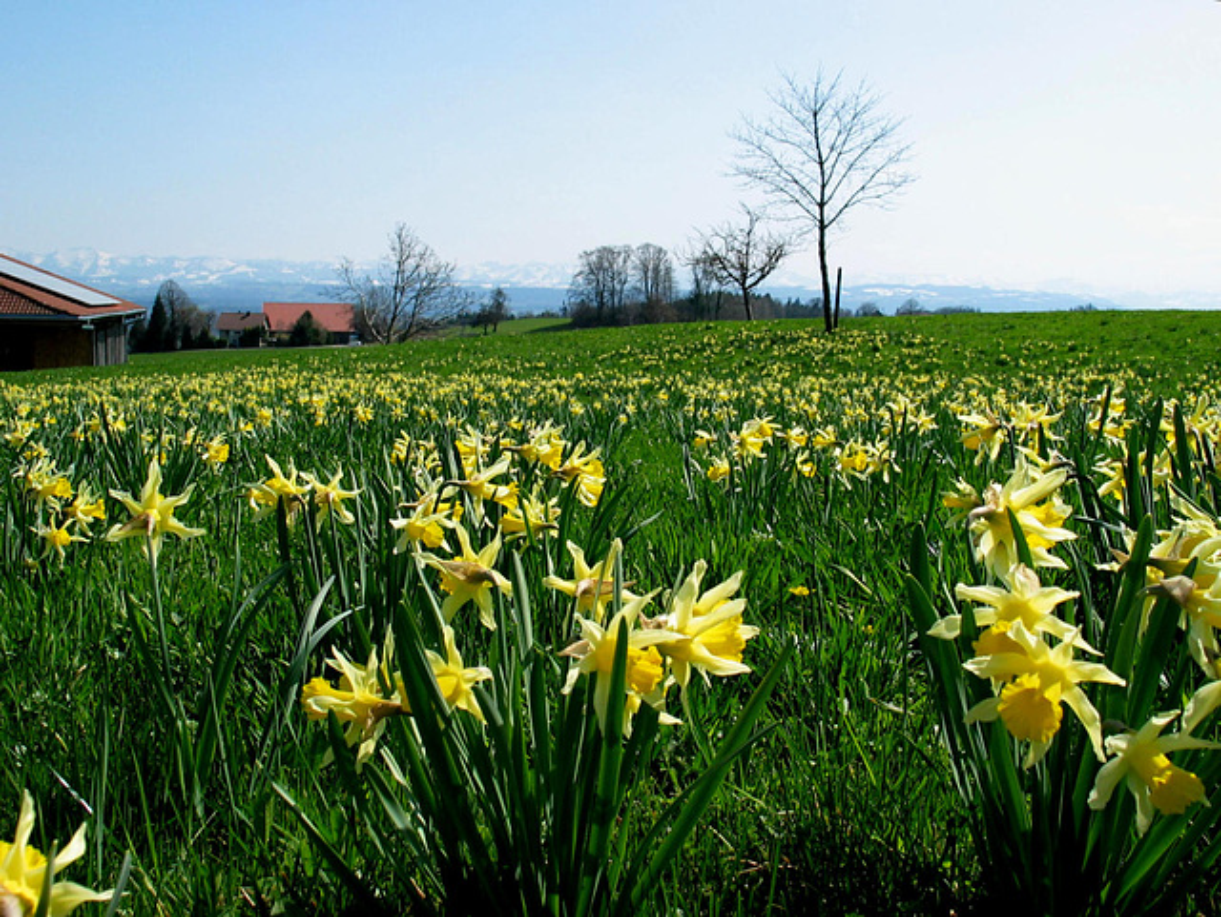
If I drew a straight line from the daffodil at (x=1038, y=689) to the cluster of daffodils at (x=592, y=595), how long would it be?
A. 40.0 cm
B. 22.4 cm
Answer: B
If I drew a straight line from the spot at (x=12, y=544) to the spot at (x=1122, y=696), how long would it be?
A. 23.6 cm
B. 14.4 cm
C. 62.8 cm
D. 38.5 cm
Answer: C
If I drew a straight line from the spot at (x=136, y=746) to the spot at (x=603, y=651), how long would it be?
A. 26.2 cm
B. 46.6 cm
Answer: A
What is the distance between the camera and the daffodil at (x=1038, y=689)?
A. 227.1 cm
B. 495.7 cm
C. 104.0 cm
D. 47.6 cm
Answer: D
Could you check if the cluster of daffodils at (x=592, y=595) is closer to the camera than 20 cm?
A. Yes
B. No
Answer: B
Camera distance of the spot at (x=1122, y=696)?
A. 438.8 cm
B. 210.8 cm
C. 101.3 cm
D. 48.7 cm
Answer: D
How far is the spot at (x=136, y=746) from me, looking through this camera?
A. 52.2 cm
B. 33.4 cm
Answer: A
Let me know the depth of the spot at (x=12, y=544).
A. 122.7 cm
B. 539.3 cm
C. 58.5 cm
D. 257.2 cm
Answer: C
